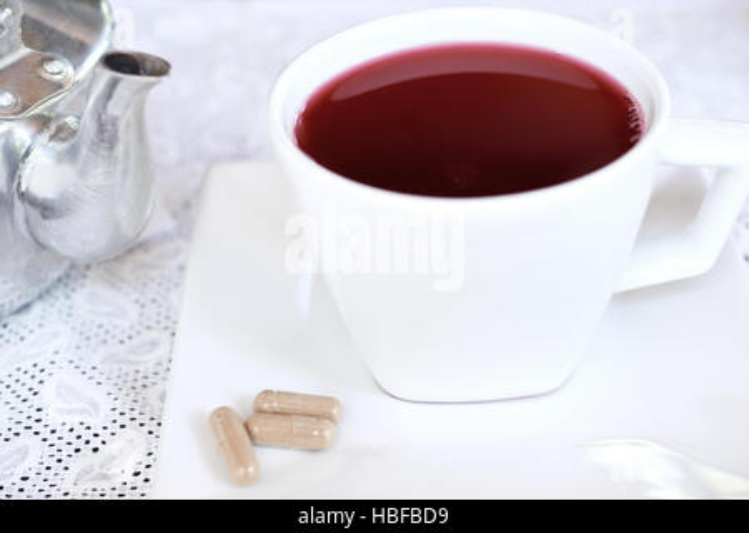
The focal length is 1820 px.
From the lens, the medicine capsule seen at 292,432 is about 0.43 metres away.
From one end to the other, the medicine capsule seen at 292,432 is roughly 0.02 metres.
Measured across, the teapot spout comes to 0.03 metres.
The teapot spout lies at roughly 0.48 metres from the camera.
